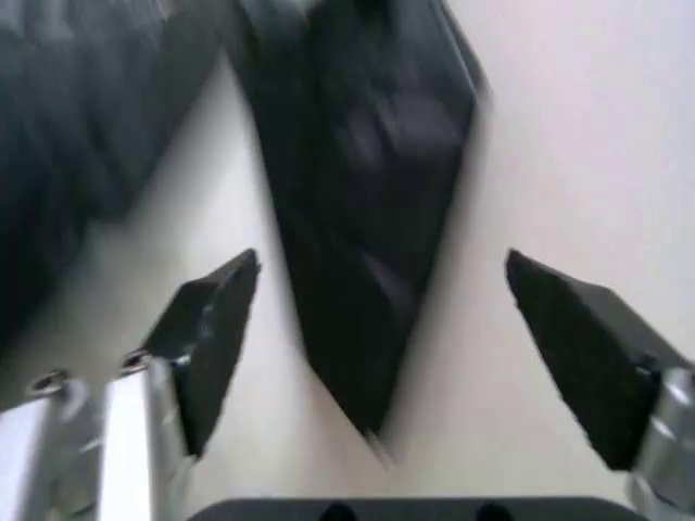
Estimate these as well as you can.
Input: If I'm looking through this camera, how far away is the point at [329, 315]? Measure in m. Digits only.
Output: 0.369
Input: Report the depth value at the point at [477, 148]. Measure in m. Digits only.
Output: 0.336
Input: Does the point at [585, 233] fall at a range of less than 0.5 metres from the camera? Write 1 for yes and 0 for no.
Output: 1
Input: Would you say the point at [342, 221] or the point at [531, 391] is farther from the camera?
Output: point at [342, 221]
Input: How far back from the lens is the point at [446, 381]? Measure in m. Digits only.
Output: 0.347
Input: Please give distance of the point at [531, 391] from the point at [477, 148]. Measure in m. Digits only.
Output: 0.174
